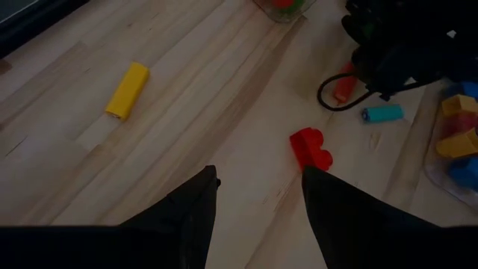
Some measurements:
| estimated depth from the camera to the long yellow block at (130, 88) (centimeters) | 30 |
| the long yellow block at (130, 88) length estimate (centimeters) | 7 |
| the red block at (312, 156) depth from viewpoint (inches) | 13 |
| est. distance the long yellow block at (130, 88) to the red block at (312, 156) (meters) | 0.25 |
